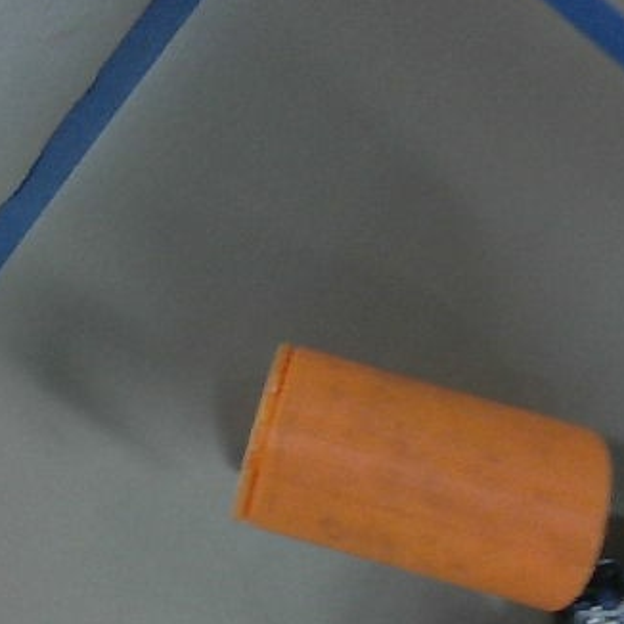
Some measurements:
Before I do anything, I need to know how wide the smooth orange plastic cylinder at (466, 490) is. 4.2 cm
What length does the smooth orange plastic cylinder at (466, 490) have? 8.1 cm
